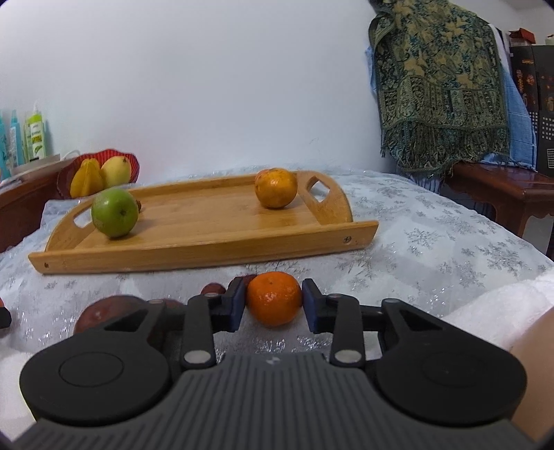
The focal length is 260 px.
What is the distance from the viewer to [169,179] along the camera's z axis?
73.0 cm

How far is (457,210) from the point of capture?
33.9 centimetres

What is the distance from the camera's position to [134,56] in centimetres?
58.1

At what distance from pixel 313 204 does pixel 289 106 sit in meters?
0.490

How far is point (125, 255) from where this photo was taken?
0.205 metres

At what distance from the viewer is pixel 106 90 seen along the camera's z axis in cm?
60.4

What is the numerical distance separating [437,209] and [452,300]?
227mm

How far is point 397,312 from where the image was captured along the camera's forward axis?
0.079 metres

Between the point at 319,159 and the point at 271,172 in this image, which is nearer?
the point at 271,172

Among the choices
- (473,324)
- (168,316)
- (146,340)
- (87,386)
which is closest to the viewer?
(87,386)

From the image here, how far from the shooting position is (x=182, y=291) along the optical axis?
0.636 ft

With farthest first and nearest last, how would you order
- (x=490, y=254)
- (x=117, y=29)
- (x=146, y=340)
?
(x=117, y=29) → (x=490, y=254) → (x=146, y=340)

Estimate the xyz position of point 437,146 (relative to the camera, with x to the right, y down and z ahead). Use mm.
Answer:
(474, -216, 621)

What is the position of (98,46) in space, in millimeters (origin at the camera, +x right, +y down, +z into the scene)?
(-573, -567, 539)

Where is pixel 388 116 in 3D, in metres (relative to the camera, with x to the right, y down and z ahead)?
(0.335, -0.308, 0.667)

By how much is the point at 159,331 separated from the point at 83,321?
82 mm

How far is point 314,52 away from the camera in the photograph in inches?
25.17

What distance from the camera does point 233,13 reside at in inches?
22.49

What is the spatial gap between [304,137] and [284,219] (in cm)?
50.8

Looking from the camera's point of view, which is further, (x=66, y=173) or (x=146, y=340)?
(x=66, y=173)

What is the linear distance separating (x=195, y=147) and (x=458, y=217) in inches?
26.52

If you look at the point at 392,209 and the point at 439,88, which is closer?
the point at 392,209

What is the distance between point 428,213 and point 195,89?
2.177ft
